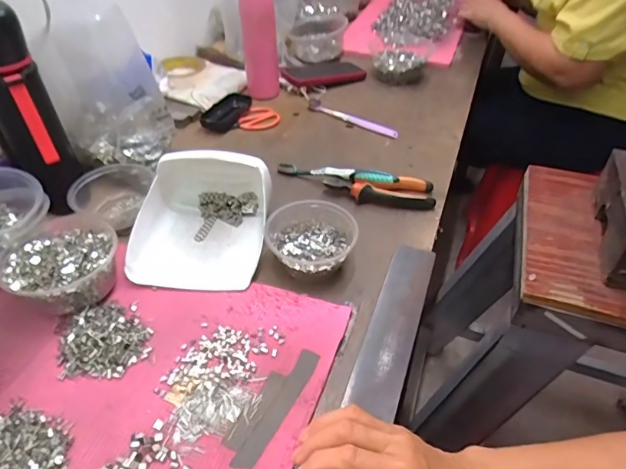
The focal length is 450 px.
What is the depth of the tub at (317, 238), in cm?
53.9
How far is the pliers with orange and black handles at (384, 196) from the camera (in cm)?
63.8
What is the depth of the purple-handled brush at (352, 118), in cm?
81.0
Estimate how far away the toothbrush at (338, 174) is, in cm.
65.4
